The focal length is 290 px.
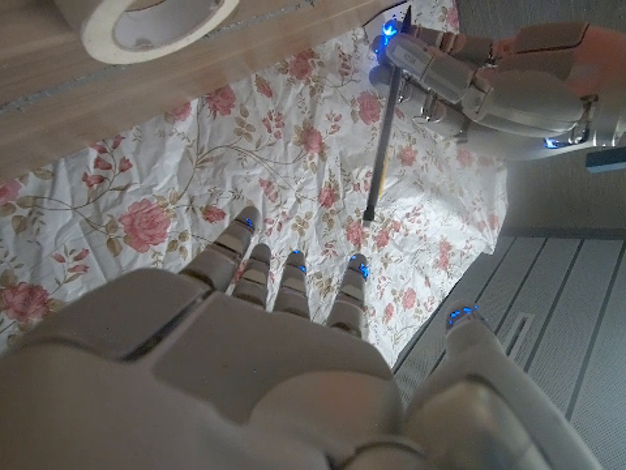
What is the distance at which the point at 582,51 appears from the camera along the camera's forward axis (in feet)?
0.684

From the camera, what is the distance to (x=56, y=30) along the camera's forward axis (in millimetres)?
202

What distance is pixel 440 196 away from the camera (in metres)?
0.920

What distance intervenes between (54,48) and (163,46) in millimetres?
70

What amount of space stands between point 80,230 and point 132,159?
0.134 m

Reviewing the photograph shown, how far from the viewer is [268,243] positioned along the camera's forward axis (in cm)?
65.5

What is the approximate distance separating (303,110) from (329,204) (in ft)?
0.684

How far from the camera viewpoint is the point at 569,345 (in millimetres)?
1332

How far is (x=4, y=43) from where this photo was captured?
0.189 m

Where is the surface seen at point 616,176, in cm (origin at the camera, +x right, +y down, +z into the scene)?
(163.7, -28.8, 151.3)

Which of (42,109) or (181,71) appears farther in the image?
(181,71)

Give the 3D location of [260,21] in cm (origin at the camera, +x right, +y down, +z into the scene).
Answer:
(-6.4, -24.4, 37.4)

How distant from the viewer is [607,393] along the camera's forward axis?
111.0 centimetres

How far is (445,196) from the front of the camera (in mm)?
937

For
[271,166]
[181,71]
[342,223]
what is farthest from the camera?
[342,223]

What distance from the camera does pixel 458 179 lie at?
100.5 centimetres

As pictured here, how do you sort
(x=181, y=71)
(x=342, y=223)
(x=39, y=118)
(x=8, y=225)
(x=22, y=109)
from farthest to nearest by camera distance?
(x=342, y=223) → (x=8, y=225) → (x=181, y=71) → (x=39, y=118) → (x=22, y=109)

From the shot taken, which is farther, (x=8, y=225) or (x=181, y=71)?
(x=8, y=225)

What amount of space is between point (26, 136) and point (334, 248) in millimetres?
561

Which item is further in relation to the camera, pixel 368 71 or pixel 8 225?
pixel 368 71

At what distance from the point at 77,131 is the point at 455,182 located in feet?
3.272

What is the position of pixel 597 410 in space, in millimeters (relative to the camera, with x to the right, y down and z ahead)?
(1129, 642, 1086)

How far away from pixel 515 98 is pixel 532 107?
0.043 feet
